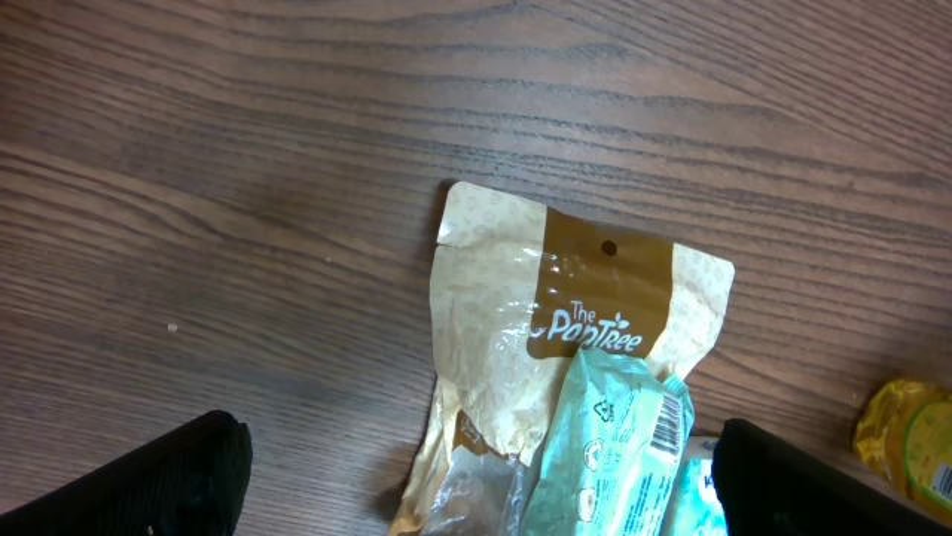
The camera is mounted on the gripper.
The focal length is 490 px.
Q: Does the teal packet at (622, 422) come after or before the image centre in a right-to-left scan?
A: before
Q: Would cropping away the left half of this picture keep the teal packet at (622, 422) in view?
A: yes
